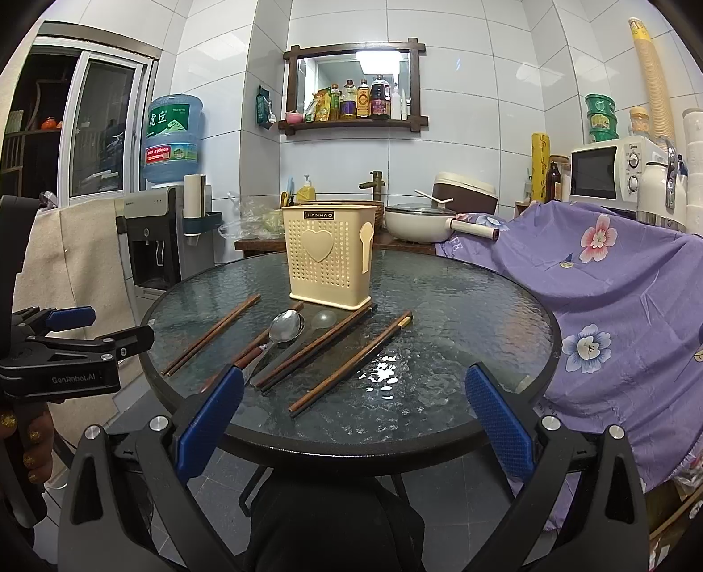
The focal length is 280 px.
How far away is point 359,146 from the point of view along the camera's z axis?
51.05 inches

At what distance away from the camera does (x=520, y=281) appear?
693 mm

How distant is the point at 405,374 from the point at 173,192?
1024 mm

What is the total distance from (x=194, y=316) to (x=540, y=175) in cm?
141.6

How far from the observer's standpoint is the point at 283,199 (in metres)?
1.381

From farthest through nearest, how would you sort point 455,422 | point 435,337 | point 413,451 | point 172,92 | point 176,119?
point 172,92 > point 176,119 > point 435,337 > point 455,422 > point 413,451

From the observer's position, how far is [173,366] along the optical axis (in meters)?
0.259

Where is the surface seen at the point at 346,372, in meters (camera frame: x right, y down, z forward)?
(-0.005, 0.088, 0.272)

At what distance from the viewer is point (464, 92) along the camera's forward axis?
1.093 meters

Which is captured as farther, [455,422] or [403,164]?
[403,164]

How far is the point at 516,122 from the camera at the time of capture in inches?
42.82

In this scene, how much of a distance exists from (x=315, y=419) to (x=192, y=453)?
6.49 inches

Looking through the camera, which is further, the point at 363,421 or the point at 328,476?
the point at 363,421

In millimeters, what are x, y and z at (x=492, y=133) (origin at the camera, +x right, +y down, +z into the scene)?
(736, -794, 1142)

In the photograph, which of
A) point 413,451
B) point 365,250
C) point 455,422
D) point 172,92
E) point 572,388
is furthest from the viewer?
point 172,92

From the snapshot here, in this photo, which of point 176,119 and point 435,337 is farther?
point 176,119

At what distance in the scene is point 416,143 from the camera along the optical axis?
4.077 ft

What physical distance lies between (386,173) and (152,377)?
134.0 centimetres

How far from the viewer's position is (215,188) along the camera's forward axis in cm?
107.3

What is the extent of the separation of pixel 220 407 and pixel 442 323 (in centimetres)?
35.2

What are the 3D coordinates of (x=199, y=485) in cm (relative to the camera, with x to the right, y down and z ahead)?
(-52.5, 68.9, 65.5)

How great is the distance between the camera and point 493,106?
1086 mm

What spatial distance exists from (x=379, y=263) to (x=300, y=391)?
500 mm
